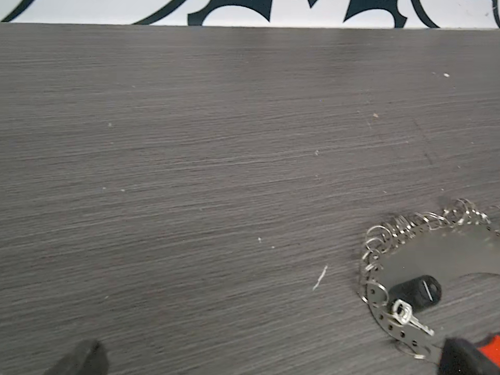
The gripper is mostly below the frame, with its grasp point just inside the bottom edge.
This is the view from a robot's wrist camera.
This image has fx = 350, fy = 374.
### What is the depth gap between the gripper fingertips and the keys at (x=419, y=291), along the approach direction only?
The keys at (x=419, y=291) are 14.5 centimeters ahead.

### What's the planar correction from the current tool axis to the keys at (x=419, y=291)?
Move the gripper 12.3 centimeters right and 12.5 centimeters down.

